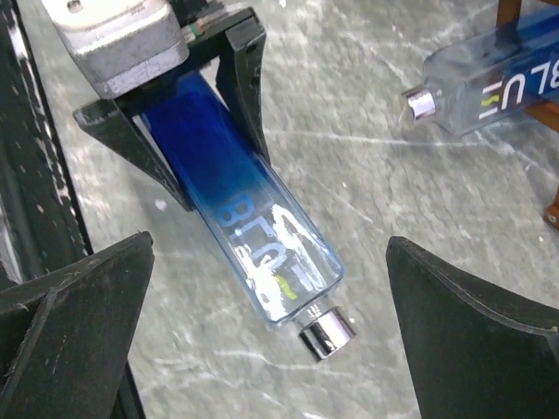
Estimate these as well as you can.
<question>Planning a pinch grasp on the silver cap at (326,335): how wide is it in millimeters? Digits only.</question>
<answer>27</answer>
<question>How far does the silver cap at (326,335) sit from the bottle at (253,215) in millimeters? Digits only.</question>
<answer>87</answer>
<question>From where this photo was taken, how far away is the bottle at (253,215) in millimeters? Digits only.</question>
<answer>262</answer>
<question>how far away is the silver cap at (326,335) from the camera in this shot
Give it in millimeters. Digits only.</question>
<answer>234</answer>
